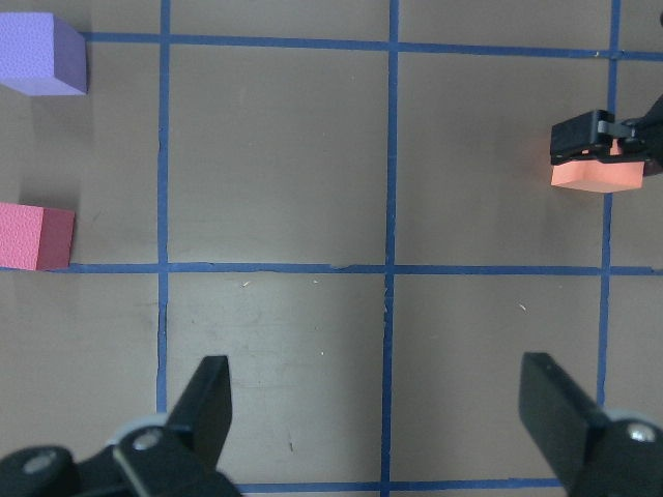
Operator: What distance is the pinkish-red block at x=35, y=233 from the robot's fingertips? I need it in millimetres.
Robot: 412 millimetres
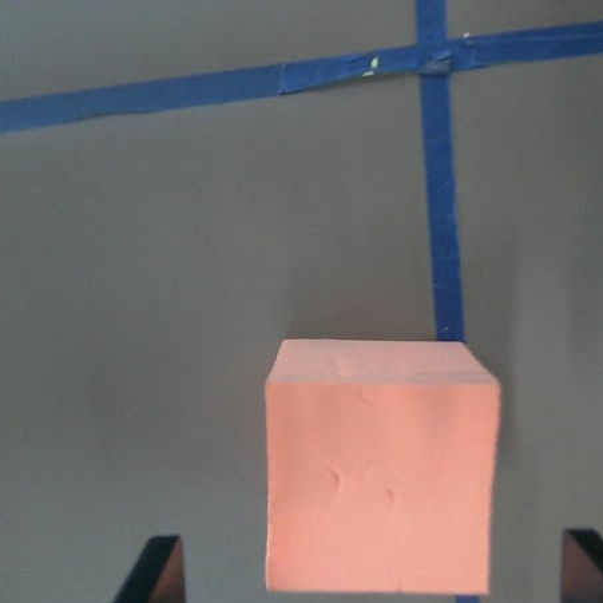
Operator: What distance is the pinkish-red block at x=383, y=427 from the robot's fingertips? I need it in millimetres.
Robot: 31 millimetres
